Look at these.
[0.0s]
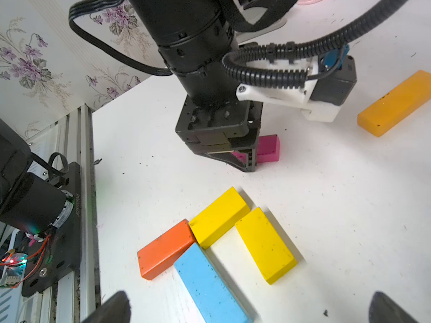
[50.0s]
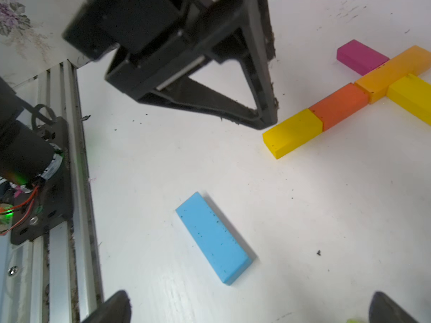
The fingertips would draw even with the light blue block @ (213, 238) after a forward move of 10cm.
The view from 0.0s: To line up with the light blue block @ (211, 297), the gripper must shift left.
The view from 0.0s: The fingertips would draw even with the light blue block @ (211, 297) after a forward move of 7cm.
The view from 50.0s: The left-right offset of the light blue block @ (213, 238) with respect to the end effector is 3cm left.
